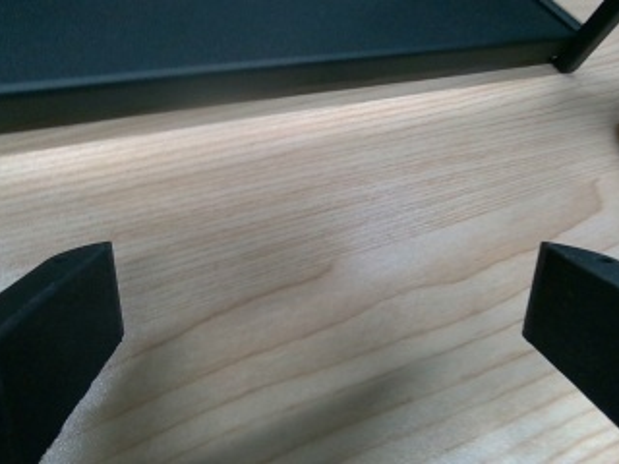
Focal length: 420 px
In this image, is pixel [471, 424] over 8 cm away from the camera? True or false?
True.
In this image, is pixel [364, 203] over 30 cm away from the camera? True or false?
False.
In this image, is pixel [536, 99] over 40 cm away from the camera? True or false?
False.
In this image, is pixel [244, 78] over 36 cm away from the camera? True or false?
False.
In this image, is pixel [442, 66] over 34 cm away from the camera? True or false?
False.
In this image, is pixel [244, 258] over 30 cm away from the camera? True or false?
False.
